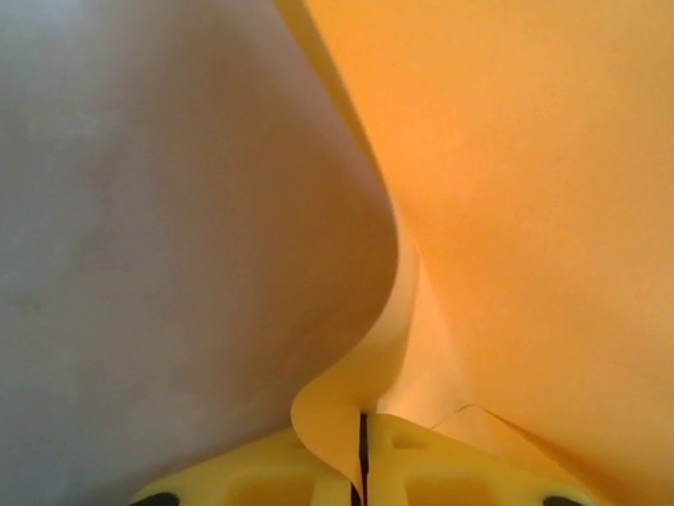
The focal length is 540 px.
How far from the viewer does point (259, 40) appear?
69 mm

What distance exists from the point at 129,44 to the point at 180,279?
2.9 cm

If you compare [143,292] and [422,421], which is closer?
[143,292]

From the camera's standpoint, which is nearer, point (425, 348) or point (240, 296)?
point (240, 296)

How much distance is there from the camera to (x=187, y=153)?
0.219 feet

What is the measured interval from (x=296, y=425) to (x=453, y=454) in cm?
2.3

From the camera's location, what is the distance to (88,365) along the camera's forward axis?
0.065 meters

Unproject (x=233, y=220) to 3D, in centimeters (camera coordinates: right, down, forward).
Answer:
(-1.4, -0.4, 7.3)

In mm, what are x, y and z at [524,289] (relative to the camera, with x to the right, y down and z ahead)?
(32, 6, 92)

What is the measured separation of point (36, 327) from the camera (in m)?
0.061

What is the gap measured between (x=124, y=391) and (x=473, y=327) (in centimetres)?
6.2

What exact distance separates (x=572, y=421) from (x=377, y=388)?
41 millimetres

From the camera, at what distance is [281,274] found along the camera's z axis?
80 millimetres

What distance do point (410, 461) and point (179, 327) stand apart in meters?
0.035

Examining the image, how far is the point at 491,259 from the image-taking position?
9.1 cm

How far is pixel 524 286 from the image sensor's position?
0.092 meters

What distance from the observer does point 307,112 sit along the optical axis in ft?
0.249

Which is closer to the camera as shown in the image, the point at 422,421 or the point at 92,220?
the point at 92,220

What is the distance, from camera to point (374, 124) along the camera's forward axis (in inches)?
3.31

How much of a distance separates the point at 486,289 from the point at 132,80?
0.065m

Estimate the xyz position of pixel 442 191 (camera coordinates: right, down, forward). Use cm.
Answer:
(1.7, -1.0, 8.8)
